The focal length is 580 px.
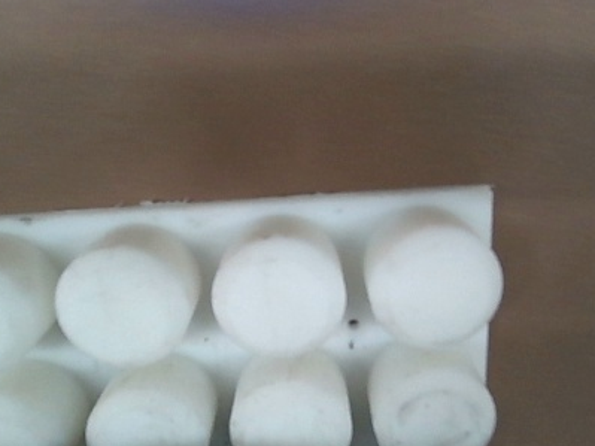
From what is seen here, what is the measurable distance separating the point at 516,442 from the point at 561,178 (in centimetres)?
7.3

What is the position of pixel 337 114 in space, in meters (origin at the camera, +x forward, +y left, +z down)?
(0.129, -0.009, -0.024)

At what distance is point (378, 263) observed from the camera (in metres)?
0.109

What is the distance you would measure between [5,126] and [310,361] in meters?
0.085

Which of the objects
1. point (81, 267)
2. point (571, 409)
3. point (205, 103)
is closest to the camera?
point (81, 267)

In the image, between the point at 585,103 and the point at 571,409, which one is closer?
the point at 585,103

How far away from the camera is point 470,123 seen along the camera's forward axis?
0.425ft

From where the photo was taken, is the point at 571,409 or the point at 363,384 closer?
the point at 363,384

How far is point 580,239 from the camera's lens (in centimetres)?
13.7

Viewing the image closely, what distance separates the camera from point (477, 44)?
0.125 m

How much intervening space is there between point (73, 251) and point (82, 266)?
13 mm

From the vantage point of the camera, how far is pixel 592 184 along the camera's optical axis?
13.3cm

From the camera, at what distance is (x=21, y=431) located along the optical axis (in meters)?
0.117

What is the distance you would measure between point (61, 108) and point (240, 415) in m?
0.077

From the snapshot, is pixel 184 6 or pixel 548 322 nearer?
pixel 184 6

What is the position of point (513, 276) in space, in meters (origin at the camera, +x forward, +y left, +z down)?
(0.140, -0.053, 0.013)

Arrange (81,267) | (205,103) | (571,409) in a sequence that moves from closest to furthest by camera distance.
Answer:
(81,267)
(205,103)
(571,409)

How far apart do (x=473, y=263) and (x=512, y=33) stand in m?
0.054

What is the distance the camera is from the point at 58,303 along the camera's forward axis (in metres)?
0.110

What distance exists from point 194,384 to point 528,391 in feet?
0.289

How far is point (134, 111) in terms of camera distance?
5.09 inches

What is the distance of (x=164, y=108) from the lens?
0.129 meters

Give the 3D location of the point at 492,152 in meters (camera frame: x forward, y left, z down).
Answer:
(0.132, -0.045, -0.016)
